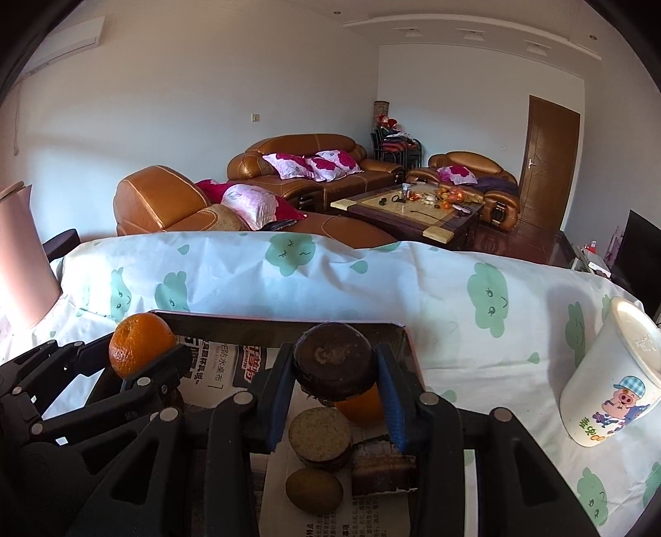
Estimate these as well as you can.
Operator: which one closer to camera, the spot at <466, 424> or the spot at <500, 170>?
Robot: The spot at <466, 424>.
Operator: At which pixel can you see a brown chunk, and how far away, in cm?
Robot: <382, 463>, 10 cm
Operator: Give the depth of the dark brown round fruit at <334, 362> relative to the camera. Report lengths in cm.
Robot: 10 cm.
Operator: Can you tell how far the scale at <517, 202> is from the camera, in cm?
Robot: I can't see the scale here.
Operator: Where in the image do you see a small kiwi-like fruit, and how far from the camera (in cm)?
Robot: <314, 490>, 9 cm
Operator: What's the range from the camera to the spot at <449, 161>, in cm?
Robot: 314 cm.
